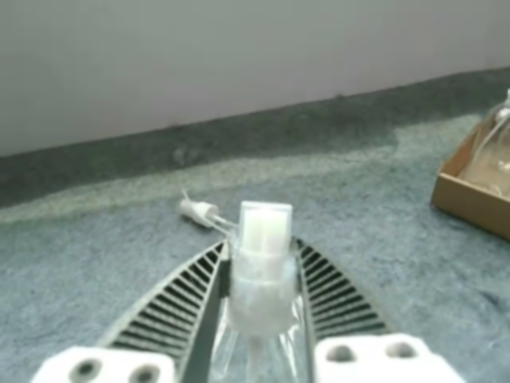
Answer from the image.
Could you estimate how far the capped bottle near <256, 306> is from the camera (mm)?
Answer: 119 mm.
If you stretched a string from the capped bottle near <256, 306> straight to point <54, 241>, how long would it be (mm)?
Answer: 317 mm.
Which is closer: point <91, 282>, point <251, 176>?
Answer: Point <91, 282>.
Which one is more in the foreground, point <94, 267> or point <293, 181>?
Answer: Point <94, 267>.
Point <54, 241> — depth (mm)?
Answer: 363 mm.
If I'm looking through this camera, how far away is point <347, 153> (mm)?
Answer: 428 mm.
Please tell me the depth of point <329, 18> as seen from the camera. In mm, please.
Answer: 454 mm.
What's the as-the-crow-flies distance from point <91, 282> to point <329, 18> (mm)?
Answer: 402 mm.
